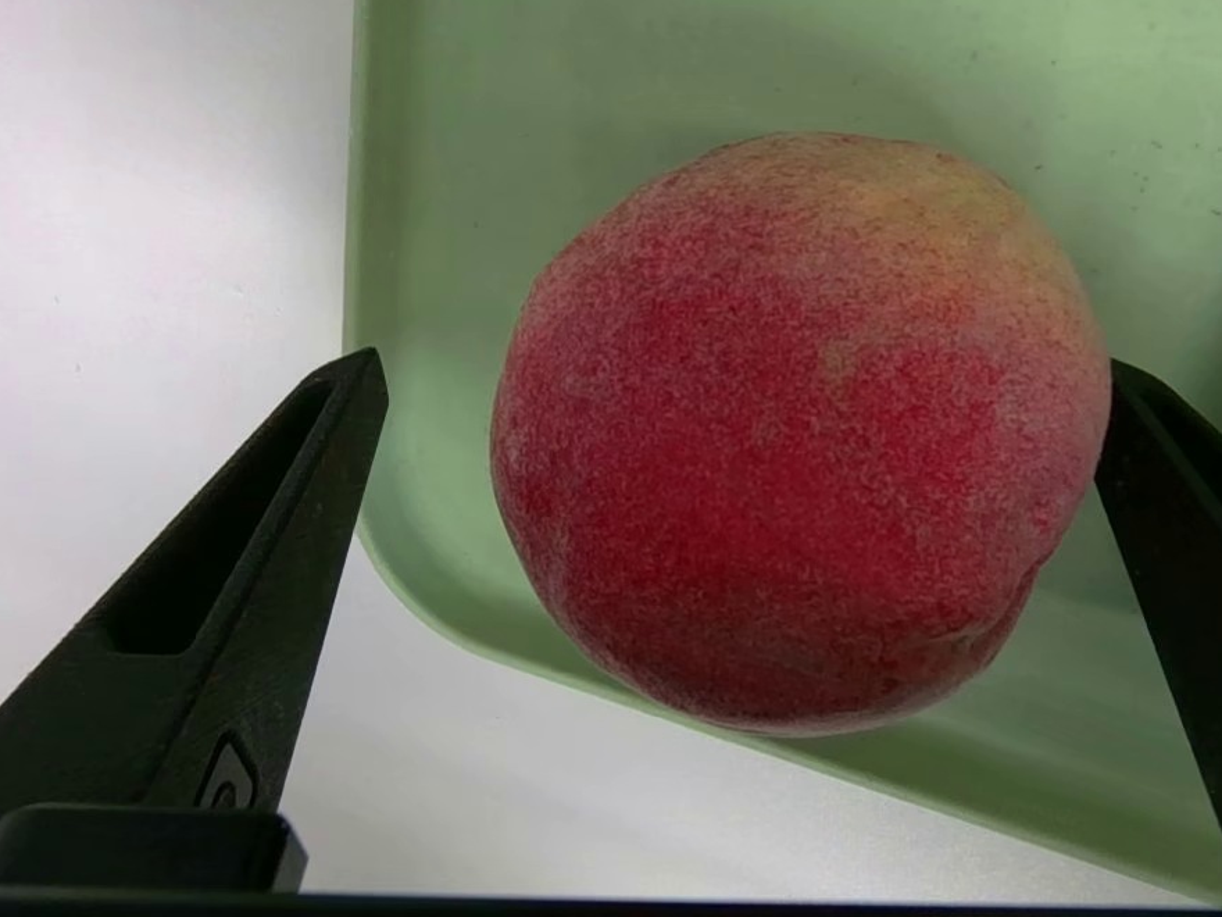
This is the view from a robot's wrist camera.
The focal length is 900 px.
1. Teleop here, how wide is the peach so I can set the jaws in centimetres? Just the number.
5.8
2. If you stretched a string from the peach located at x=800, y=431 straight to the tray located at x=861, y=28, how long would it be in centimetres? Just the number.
7.7
